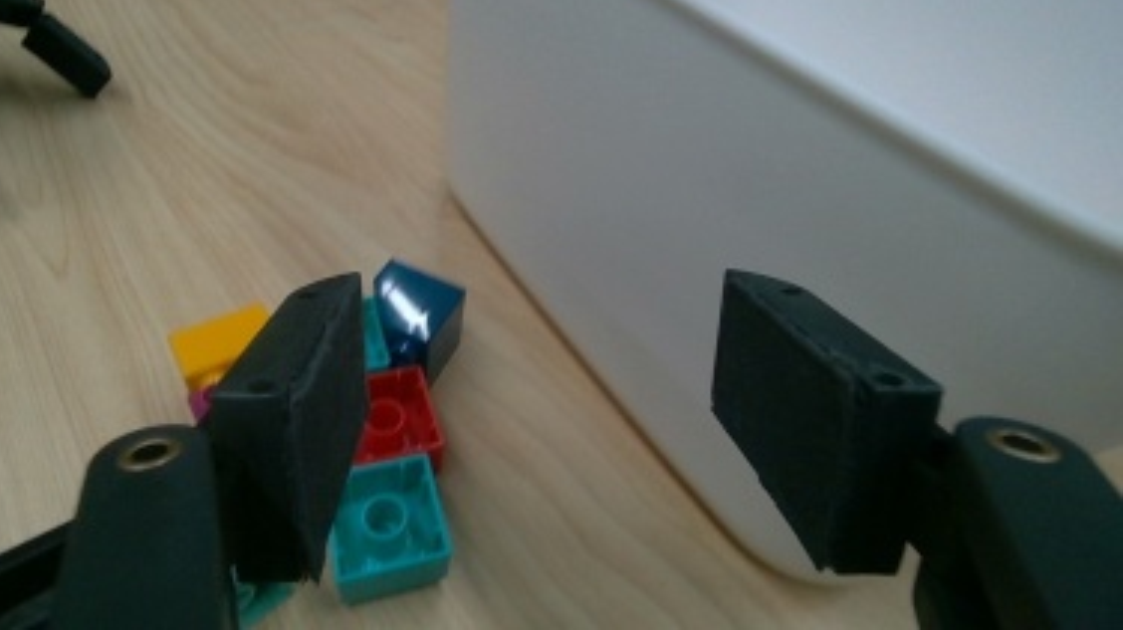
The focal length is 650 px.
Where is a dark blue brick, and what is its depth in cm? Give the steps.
Position in the image: (419, 309)
Endpoints: (395, 366), (431, 275)
Size in pixels = sqrt((431 - 395)^2 + (366 - 275)^2) = 98 px
Real size: about 3.6 cm
Distance from the camera = focal length * real size / size in pixels = 650 * 3.6 / 98 = 23.9 cm
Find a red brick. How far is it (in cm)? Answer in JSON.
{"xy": [398, 416], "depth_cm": 20.9}
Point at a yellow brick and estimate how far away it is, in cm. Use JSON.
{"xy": [216, 344], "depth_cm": 20.8}
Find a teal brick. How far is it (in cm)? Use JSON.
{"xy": [392, 524], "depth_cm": 19.1}
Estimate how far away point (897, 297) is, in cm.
12.7
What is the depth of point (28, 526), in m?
0.192
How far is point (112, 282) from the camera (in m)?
0.260
